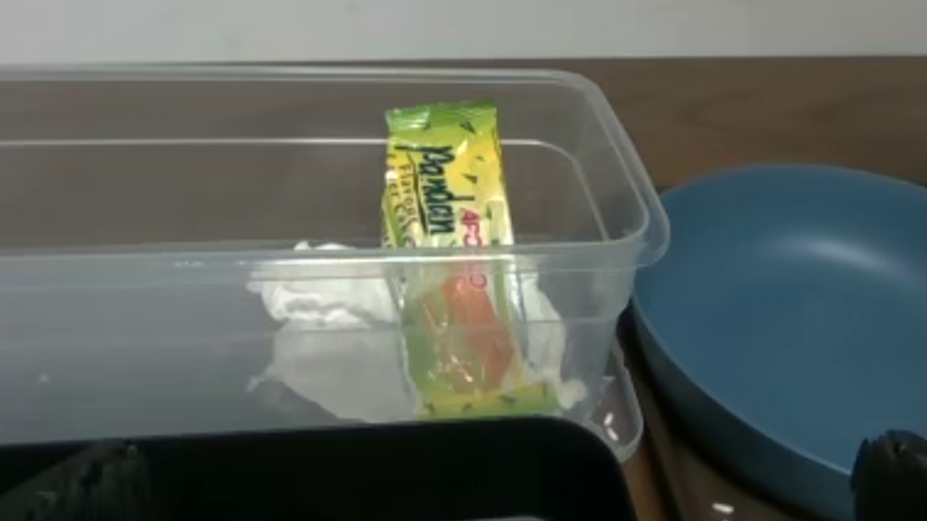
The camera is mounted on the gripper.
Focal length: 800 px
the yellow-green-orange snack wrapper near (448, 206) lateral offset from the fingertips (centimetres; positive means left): 2.0
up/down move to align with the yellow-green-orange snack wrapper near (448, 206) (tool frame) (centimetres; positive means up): -7.0
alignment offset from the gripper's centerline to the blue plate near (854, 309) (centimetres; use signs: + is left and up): [-16.7, -14.0]
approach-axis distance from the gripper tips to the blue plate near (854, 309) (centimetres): 24.2
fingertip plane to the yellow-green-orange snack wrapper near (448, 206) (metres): 0.210
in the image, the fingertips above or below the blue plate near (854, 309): below
